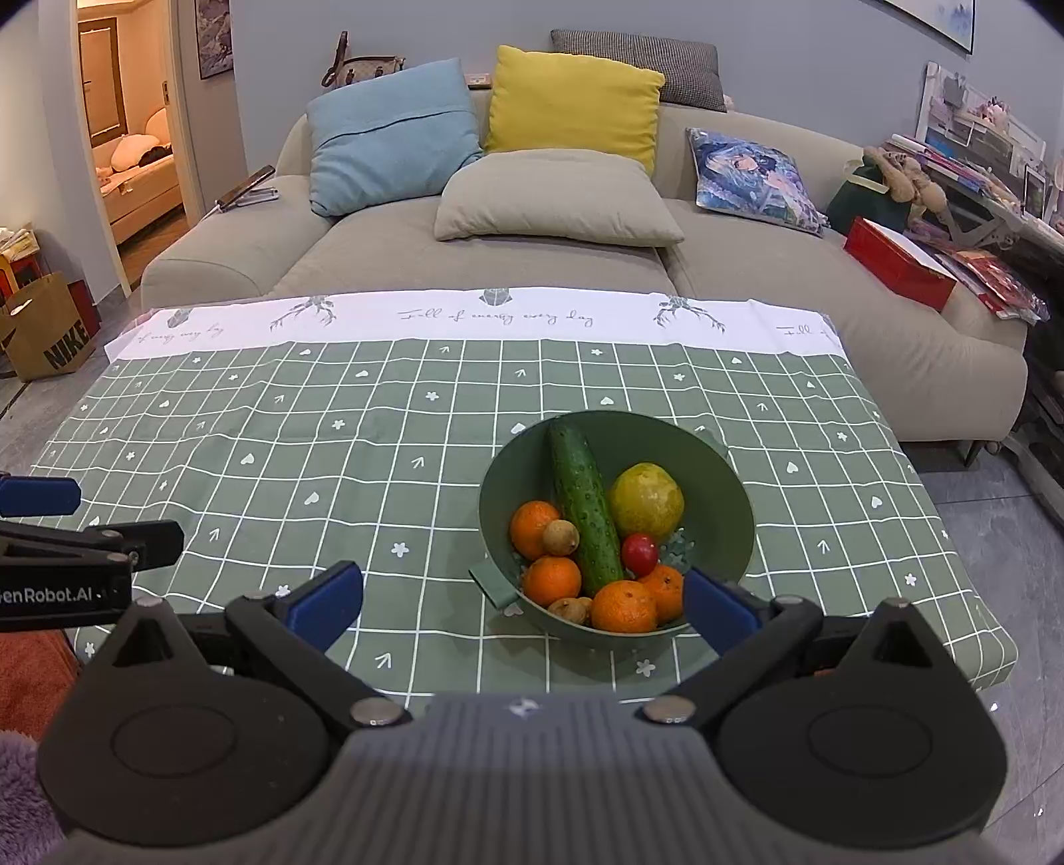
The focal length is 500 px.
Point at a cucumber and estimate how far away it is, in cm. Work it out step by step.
Pixel: (578, 482)
Edges: (561, 511), (606, 499)
Span in pixels = sqrt((606 - 561)**2 + (511 - 499)**2) = 47 px
True span ~ 3.4 cm
Distance = focal length * true span / span in pixels = 500 * 3.4 / 47 = 36.2 cm
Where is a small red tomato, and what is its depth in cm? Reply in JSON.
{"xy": [637, 551], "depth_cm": 35.0}
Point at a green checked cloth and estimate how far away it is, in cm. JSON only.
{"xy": [308, 434], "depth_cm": 49.9}
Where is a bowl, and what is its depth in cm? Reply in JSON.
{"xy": [718, 515], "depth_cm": 37.2}
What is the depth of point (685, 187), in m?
1.19
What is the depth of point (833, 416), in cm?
53.4
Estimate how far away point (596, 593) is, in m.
0.33
